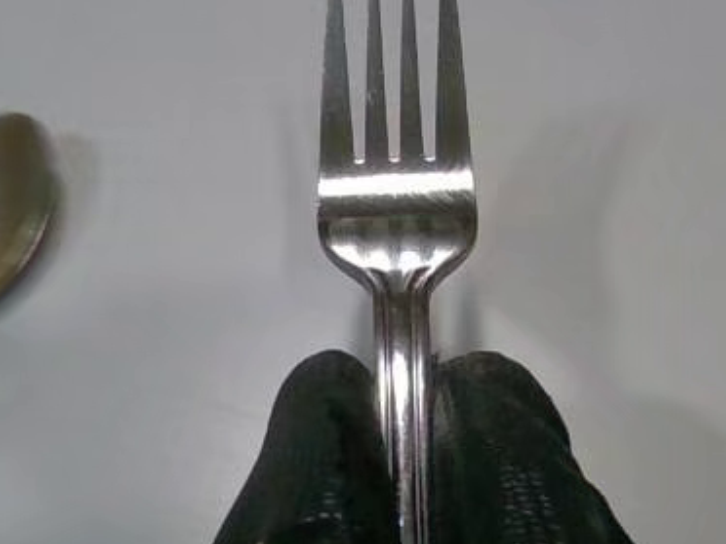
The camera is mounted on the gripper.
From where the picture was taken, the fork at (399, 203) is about 4.7 in away.
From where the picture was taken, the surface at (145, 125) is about 7.4 in away.
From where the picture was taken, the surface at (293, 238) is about 6.1 in away.
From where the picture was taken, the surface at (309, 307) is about 5.6 in away.
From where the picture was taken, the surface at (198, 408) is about 5.2 in away.
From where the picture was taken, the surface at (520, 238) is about 5.9 in away.
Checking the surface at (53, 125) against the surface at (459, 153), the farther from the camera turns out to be the surface at (53, 125).
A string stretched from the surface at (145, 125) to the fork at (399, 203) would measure 3.6 in.
